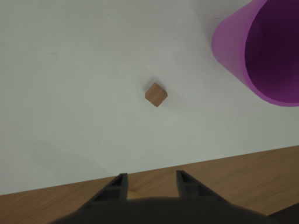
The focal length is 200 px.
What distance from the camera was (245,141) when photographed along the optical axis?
267 mm

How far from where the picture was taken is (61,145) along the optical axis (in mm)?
270

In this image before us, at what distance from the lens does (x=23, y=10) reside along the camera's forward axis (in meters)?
0.212

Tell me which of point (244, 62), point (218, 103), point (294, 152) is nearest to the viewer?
point (244, 62)

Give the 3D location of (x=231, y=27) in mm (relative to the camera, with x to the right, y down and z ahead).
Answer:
(63, -65, 152)

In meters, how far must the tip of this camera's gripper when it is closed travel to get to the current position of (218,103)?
0.176

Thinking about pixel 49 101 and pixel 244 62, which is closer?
pixel 244 62

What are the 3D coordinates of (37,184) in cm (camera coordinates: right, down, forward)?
(-16.6, 10.7, 29.2)

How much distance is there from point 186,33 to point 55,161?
0.242 m

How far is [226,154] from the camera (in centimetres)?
27.4

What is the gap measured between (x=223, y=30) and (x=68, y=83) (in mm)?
180

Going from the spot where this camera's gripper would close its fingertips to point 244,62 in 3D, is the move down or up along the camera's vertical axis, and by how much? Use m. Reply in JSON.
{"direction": "up", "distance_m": 0.066}

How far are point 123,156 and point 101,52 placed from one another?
0.140m

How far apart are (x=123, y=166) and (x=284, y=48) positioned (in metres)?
0.235

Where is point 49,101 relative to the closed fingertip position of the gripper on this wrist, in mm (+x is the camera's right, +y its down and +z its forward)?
(-127, -46, 147)

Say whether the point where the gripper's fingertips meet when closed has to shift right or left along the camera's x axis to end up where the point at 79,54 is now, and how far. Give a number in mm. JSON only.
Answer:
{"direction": "left", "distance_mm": 83}

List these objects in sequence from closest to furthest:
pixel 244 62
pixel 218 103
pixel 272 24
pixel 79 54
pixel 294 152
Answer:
pixel 244 62 → pixel 272 24 → pixel 79 54 → pixel 218 103 → pixel 294 152

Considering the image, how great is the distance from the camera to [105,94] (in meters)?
0.244

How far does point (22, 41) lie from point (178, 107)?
0.646 feet

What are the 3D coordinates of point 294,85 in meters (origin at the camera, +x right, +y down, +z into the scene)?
(0.116, -0.021, 0.157)

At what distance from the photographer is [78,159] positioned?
0.277 m

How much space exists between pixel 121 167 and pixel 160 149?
0.064 meters

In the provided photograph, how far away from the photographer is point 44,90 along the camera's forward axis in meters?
0.243

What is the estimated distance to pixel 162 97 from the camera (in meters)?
0.226

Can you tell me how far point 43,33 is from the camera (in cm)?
22.0

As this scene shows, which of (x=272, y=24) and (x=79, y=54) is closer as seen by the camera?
(x=272, y=24)

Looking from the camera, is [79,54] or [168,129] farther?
[168,129]
